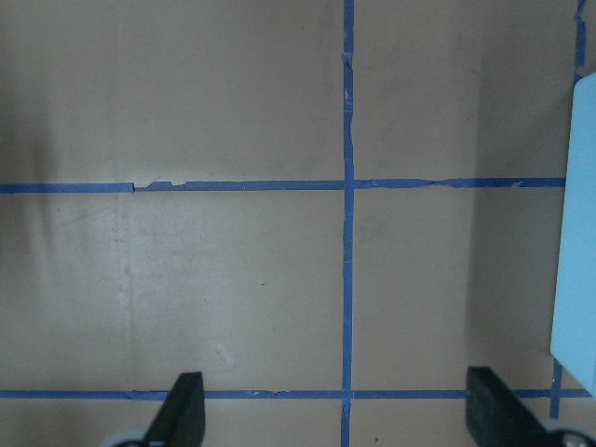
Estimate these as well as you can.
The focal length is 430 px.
How far away from the viewer does pixel (196, 39) sit?
[1] 44 centimeters
[2] 21 centimeters
[3] 96 centimeters
Answer: 1
Q: distance between pixel (231, 234) and pixel (427, 205)?
[1] 5 centimeters
[2] 21 centimeters
[3] 10 centimeters
[4] 2 centimeters
Answer: 2
How far into the scene is pixel (432, 57), counting from the camera?
[1] 72 centimeters
[2] 44 centimeters
[3] 189 centimeters
[4] 116 centimeters
Answer: 2
